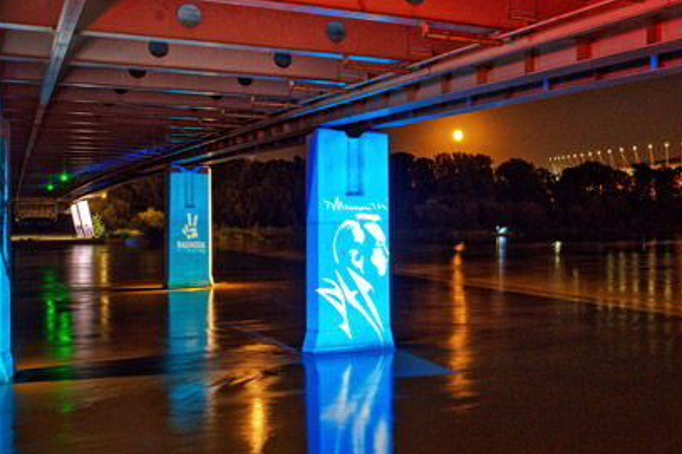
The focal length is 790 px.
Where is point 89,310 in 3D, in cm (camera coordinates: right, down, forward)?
(-707, 236, 2298)

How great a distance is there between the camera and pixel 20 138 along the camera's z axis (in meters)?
25.3

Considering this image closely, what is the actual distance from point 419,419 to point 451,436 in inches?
34.5

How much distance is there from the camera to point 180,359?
48.7 ft

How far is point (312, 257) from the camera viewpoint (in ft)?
48.5

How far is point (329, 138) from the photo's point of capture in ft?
49.6

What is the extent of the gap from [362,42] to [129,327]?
1056 cm

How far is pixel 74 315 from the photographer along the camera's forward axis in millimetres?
21874

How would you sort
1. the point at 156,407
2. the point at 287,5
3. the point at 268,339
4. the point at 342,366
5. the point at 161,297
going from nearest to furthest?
the point at 287,5 → the point at 156,407 → the point at 342,366 → the point at 268,339 → the point at 161,297

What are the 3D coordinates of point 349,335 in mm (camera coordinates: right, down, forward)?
(174, 2053, 14979)

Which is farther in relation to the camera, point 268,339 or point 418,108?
point 268,339

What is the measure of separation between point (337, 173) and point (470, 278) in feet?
64.8

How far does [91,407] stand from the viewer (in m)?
11.0

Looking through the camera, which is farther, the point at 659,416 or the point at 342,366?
the point at 342,366

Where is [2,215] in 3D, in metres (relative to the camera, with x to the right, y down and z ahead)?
(-5.58, -0.20, 13.53)

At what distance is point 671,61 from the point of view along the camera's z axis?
982 cm

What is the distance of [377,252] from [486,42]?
5662 millimetres

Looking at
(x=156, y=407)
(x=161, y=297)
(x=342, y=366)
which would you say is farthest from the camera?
(x=161, y=297)

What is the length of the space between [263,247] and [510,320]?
50.7 m

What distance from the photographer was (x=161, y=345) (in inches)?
649

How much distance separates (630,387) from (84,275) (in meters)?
29.7

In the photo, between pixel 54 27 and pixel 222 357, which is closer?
pixel 54 27

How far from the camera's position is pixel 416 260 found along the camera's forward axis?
49.2 m
